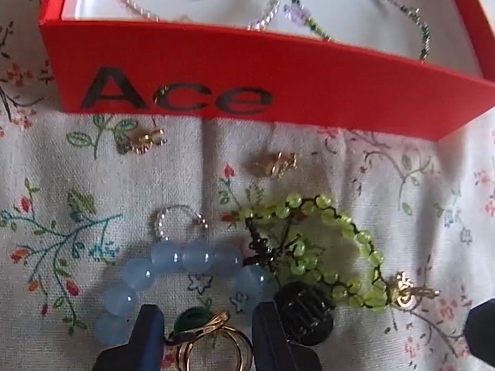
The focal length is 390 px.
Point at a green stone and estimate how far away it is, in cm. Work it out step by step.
Position in the image: (191, 319)
Edges: (173, 324), (212, 312)
Apparent span = sqrt((212 - 173)^2 + (324 - 312)^2) = 41 px
Physical span: about 1.5 cm
Depth = focal length * physical span / apparent span = 390 * 1.5 / 41 = 14.3 cm
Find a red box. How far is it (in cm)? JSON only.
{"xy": [111, 66], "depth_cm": 11.8}
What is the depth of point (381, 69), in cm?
11.8
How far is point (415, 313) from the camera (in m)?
0.148
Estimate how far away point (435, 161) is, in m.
0.169
